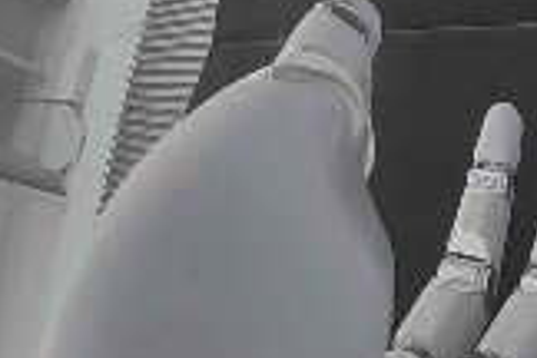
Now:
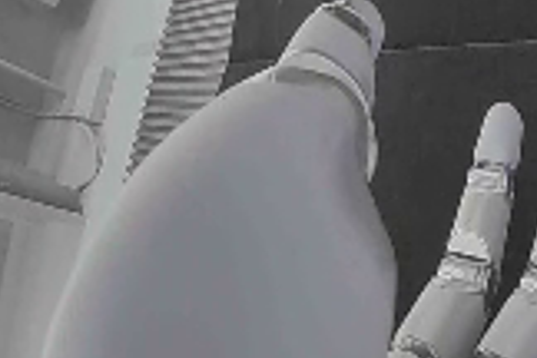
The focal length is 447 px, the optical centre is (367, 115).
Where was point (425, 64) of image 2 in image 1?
[404, 47]
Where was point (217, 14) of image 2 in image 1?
out of view
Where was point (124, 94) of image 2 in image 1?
[106, 75]
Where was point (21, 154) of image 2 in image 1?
[3, 136]
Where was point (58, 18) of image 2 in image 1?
out of view
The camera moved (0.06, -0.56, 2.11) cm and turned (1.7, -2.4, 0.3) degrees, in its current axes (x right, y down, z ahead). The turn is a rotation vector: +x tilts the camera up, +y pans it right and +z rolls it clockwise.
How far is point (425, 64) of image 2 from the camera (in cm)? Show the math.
Match in image 1: (404, 47)
Lens distortion: too large to triangulate
Depth ≈ 84.9 cm
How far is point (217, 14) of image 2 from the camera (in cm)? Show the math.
Match in image 1: out of view, so can't triangulate
Depth ≈ 139.1 cm
